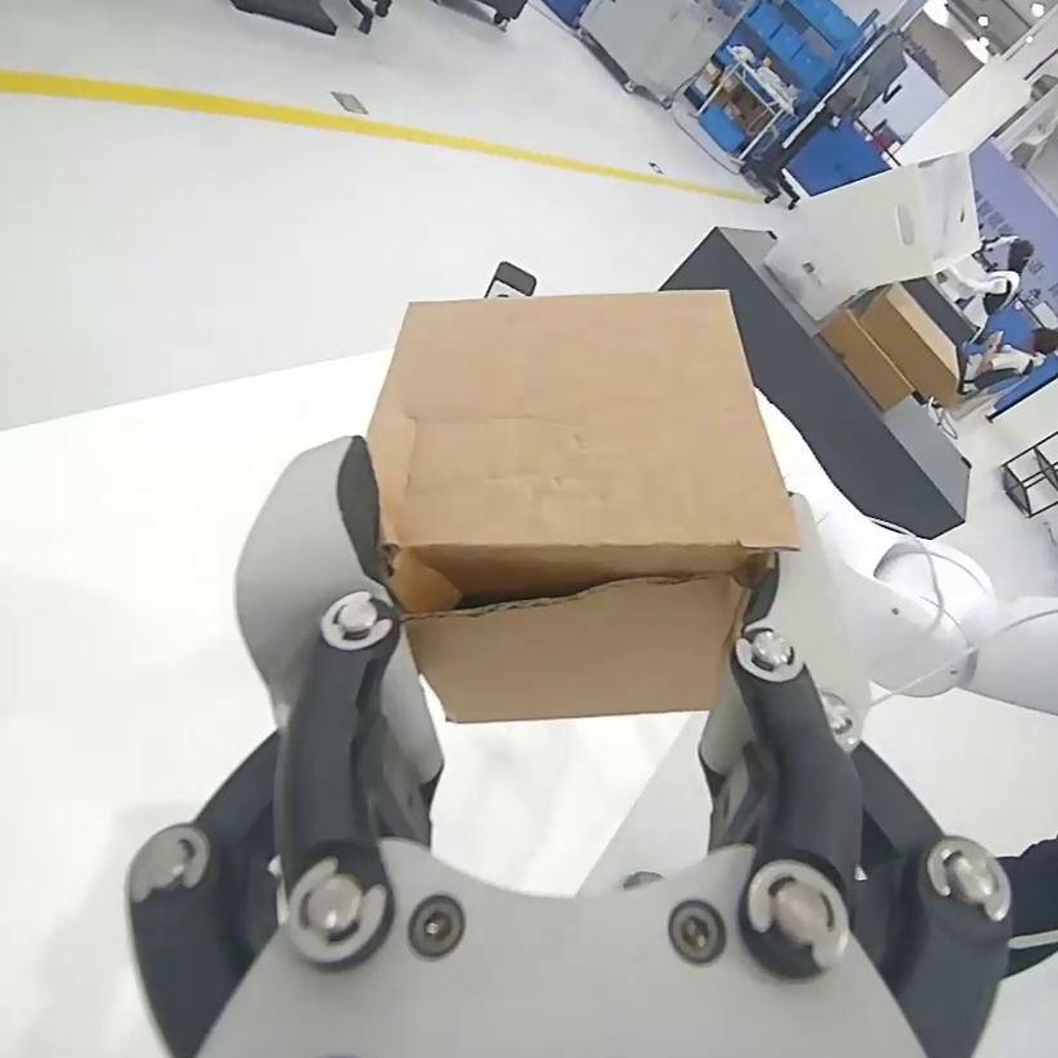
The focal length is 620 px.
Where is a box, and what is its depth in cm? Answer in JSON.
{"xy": [582, 490], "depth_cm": 11.1}
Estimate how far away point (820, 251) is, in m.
1.200
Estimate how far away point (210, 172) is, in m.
1.753
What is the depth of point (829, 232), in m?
1.173
